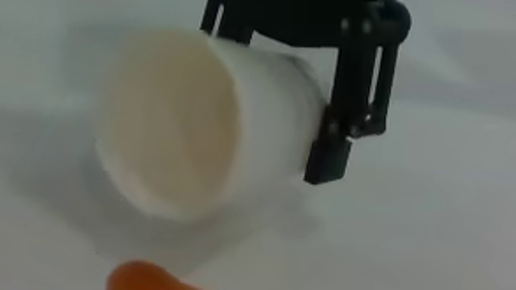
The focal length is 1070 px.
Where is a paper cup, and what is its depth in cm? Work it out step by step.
Position in the image: (208, 120)
Opposite edges: (102, 105), (305, 157)
Span in pixels = sqrt((305 - 102)^2 + (157 - 105)^2) = 210 px
True span ≈ 8.3 cm
Depth = focal length * true span / span in pixels = 1070 * 8.3 / 210 = 42.3 cm
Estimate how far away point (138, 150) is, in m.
0.414
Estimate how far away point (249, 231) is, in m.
0.448
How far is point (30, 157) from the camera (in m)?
0.478
